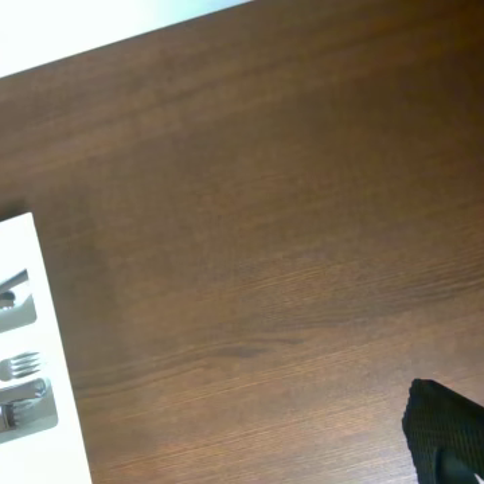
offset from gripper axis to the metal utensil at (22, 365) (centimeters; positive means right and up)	(-18.6, -24.6)
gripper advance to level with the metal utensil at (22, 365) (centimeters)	29.8
